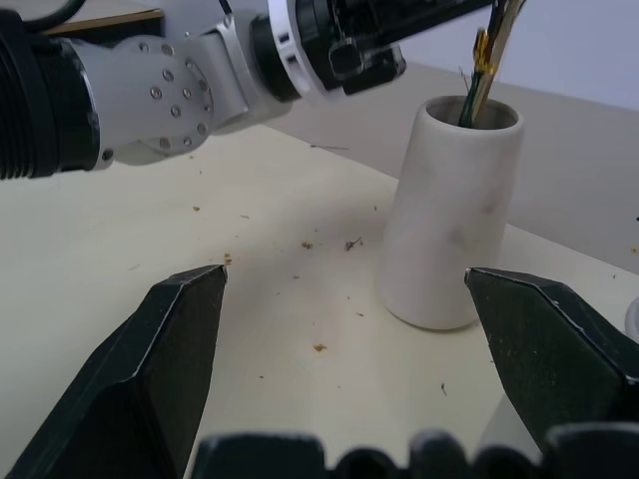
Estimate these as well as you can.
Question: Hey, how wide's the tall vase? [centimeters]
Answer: Around 6.7 centimetres across.

